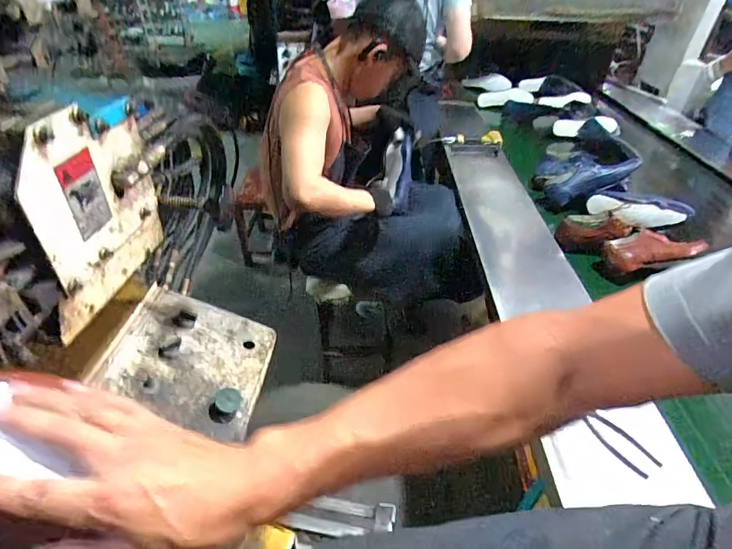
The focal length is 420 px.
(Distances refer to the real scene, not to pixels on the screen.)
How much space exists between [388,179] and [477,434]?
1010mm

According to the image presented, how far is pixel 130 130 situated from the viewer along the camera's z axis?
50.6 centimetres

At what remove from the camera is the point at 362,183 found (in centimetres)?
133.7

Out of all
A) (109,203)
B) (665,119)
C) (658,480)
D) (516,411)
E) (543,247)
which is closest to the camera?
(516,411)

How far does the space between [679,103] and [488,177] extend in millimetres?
1545

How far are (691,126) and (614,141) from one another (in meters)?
0.788

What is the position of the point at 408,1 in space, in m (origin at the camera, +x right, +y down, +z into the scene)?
(0.093, -0.602, 0.915)

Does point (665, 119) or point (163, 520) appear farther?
point (665, 119)

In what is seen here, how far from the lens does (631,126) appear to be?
6.252 feet

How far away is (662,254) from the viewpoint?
103.1cm

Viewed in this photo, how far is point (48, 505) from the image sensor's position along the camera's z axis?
23.9 cm

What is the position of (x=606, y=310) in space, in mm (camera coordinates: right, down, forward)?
(164, 24, 284)

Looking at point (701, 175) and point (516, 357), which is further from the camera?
point (701, 175)

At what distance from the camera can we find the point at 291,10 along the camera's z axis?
243.6cm

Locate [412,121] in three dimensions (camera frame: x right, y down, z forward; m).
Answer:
(0.198, -0.648, 1.756)

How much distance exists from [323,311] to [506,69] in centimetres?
184.4

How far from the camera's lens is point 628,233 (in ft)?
3.590

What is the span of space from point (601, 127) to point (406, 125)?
913 mm

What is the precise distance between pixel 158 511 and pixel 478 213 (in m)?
1.463

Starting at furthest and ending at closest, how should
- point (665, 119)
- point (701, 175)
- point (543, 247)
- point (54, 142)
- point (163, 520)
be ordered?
1. point (665, 119)
2. point (701, 175)
3. point (543, 247)
4. point (54, 142)
5. point (163, 520)

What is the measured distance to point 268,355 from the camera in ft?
2.401

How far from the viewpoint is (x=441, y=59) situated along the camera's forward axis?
1730 millimetres

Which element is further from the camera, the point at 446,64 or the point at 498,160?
the point at 446,64
